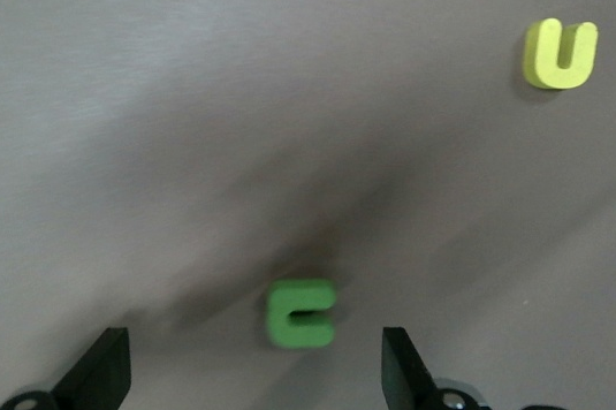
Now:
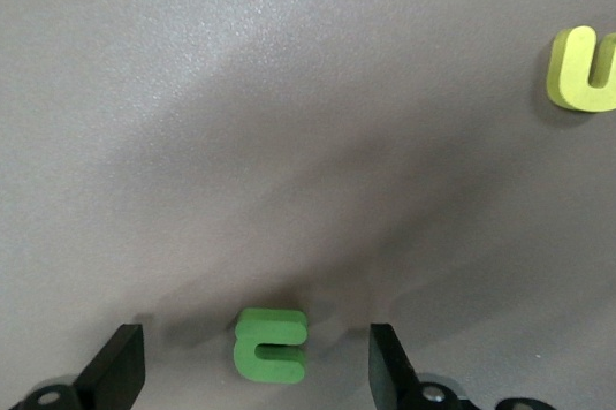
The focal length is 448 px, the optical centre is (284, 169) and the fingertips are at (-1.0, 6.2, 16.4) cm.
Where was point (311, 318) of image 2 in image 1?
[336, 283]
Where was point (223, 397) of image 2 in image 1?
[255, 366]
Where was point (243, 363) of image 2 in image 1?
[276, 332]
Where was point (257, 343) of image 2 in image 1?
[289, 311]
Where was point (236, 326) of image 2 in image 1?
[269, 297]
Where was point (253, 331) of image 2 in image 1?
[285, 300]
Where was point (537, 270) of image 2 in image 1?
[522, 226]
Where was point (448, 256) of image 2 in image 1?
[452, 218]
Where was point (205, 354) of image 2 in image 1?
[230, 328]
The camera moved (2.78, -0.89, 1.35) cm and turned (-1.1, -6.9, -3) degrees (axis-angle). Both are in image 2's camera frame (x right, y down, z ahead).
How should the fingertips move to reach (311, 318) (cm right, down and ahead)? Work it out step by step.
Match in image 1: (336, 283)
Lens distortion: small
With the camera's turn undone = (336, 283) rotated by (1.1, 6.9, 3) degrees = (385, 280)
Shift in x = 385 − 311 = 74 px
Pixels from centre = 385 − 284 = 101 px
Depth = (focal length × move right − pixels from centre × move ahead) / shift = (448 × 2.78 − 101 × 1.35) / 74 = (1245.44 − 136.35) / 74 = 1109.09 / 74 = 15.0 cm
Right of the camera = (x − centre x) × depth / focal length = (311 − 284) × 15.0 / 448 = 0.9 cm
Down from the camera = (y − centre y) × depth / focal length = (318 − 169) × 15.0 / 448 = 5.0 cm
From the fingertips = (right, down, depth) − fingertips = (0.9, 5.0, 15.0) − (-1.0, 6.2, 16.4) = (1.9, -1.2, -1.4) cm
Between the fingers? maybe
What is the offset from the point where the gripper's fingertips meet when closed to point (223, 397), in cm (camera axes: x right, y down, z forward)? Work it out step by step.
Match in image 1: (255, 366)
Lens distortion: small
With the camera's turn undone = (255, 366) rotated by (1.1, 6.9, 3) degrees = (299, 355)
Shift in x = 299 − 223 = 76 px
Pixels from centre = 299 − 284 = 15 px
Depth = (focal length × move right − pixels from centre × move ahead) / shift = (448 × 2.78 − 15 × 1.35) / 76 = (1245.44 − 20.25) / 76 = 1225.19 / 76 = 16.1 cm
Right of the camera = (x − centre x) × depth / focal length = (223 − 284) × 16.1 / 448 = -2.2 cm
Down from the camera = (y − centre y) × depth / focal length = (397 − 169) × 16.1 / 448 = 8.2 cm
From the fingertips = (right, down, depth) − fingertips = (-2.2, 8.2, 16.1) − (-1.0, 6.2, 16.4) = (-1.2, 2.0, -0.3) cm
Between the fingers? no
